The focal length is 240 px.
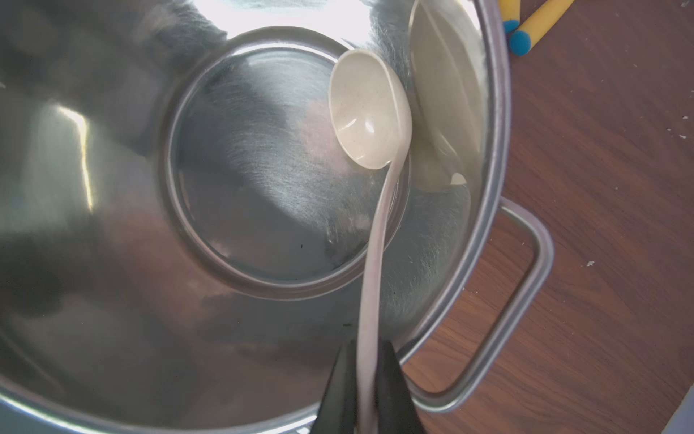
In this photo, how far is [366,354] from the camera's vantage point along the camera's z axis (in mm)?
78

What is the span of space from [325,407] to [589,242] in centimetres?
36.8

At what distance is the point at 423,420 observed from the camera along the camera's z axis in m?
0.292

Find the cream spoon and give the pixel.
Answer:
[370, 108]

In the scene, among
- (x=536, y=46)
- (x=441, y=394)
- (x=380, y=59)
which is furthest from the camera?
(x=536, y=46)

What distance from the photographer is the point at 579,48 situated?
27.8cm

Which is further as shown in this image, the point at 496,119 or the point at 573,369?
the point at 573,369

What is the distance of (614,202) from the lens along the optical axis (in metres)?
0.290

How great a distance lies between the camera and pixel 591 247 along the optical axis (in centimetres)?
29.1

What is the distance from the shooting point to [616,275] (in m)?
0.295

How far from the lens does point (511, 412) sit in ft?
0.976

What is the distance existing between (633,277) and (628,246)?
0.121 ft

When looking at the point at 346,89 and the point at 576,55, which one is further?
the point at 576,55

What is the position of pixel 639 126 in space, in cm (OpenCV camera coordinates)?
(33.7, -10.2, 28.6)

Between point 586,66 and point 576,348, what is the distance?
1.029ft

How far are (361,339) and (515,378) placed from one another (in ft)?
1.062

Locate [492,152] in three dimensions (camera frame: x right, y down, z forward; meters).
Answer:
(0.063, -0.028, 0.111)

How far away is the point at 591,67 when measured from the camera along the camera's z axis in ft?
0.918
